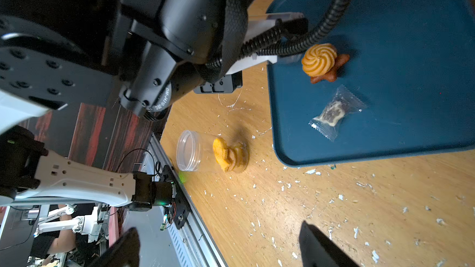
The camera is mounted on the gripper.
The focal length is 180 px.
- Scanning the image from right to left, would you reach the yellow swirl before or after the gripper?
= before
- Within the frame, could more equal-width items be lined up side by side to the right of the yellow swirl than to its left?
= no
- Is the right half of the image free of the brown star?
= no
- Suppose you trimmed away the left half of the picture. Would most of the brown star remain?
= yes
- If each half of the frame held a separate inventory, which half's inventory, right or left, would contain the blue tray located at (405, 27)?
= right
